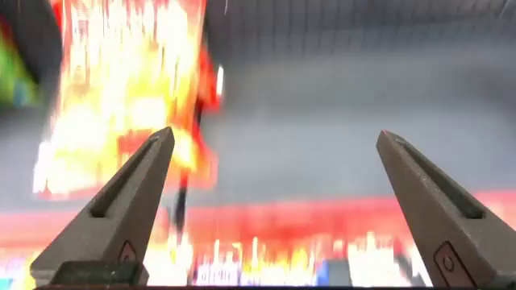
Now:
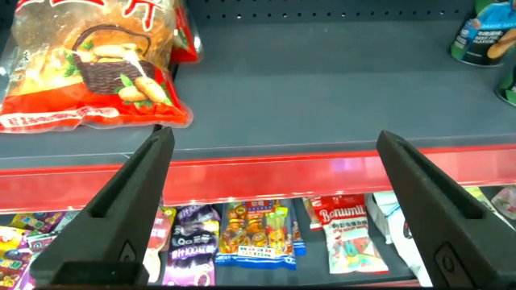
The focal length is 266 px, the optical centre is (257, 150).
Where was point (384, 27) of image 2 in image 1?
[408, 53]
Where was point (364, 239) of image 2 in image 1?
[389, 262]
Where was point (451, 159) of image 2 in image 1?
hidden
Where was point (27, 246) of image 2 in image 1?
hidden
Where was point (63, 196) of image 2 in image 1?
hidden
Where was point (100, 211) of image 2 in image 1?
on the gripper
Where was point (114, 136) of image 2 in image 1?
hidden
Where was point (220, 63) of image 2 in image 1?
[243, 101]
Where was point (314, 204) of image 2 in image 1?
hidden
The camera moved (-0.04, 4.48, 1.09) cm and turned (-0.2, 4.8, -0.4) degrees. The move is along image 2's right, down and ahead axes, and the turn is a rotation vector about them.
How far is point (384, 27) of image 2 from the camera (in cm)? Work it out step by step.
Match in image 1: (408, 53)
Lens distortion: small
With the camera's turn undone = (408, 53) rotated by (0.2, -4.8, 0.4) degrees = (381, 57)
Disparity in y = 57 − 27 = 30 px
Pixels from centre = 57 − 150 = -93 px
Depth = (focal length × move down − pixels from centre × move ahead) / disparity = (266 × 4.48 − (-93) × 1.09) / 30 = (1191.68 − (-101.37)) / 30 = 1293.05 / 30 = 43.1 cm
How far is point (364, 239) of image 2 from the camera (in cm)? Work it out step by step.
Match in image 1: (389, 262)
Lens distortion: small
With the camera's turn undone = (389, 262) rotated by (0.2, -4.8, 0.4) degrees = (361, 258)
Disparity in y = 258 − 239 = 19 px
Pixels from centre = 258 − 150 = 108 px
Depth = (focal length × move down − pixels from centre × move ahead) / disparity = (266 × 4.48 − 108 × 1.09) / 19 = (1191.68 − 117.72) / 19 = 1073.96 / 19 = 56.5 cm
